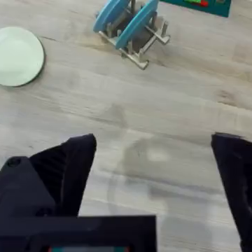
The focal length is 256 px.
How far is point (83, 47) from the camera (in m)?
0.502
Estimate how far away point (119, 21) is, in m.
0.493
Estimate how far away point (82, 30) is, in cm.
50.5
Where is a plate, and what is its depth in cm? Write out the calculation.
Pixel: (13, 57)
Opposite edges: (4, 85), (23, 28)
Apparent size = √((23 - 4)² + (85 - 28)²) = 60 px
True size ≈ 11.8 cm
Distance from the camera = focal length · true size / apparent size = 256 · 11.8 / 60 = 50.3 cm
